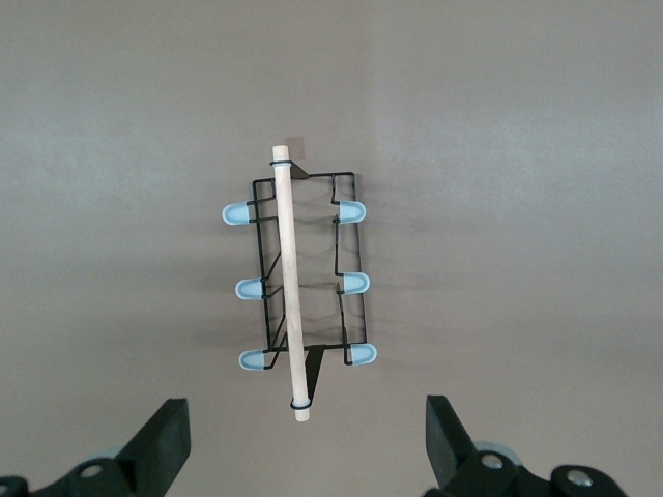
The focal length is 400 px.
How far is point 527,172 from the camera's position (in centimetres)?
50.4

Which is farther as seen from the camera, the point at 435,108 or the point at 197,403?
the point at 197,403

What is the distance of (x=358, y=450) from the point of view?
56.1cm

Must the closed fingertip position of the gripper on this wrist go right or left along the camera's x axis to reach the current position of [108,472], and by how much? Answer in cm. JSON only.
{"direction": "left", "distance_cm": 4.8}

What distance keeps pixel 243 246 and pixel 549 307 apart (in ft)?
1.345

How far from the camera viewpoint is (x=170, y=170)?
0.526 meters

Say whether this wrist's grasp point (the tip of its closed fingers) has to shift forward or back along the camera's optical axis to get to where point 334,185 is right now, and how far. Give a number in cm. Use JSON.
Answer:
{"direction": "forward", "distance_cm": 35.1}

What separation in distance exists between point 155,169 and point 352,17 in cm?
31.7

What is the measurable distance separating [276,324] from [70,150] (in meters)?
0.359

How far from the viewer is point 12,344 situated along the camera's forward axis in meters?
0.567

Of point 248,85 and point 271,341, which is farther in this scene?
point 271,341

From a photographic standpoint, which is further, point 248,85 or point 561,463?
point 561,463

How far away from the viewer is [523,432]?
1.788 feet

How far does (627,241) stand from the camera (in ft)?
1.665

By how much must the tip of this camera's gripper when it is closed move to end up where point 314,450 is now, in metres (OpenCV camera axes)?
(-0.018, 0.217, 0.400)

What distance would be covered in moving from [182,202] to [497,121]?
16.43 inches

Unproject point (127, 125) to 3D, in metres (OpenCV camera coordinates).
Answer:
(-0.271, -0.167, 0.522)

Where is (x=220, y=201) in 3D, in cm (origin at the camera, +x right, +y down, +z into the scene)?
(-15.1, -6.8, 52.8)

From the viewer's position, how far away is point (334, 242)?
52.7 cm

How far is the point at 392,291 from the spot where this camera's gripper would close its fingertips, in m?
0.377

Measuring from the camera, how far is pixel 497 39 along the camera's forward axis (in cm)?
48.7

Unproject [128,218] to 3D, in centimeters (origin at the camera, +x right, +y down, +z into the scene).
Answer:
(-27.7, -4.6, 53.7)

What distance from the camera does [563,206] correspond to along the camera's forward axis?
1.663 feet

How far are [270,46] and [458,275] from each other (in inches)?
14.89

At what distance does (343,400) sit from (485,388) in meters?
0.193
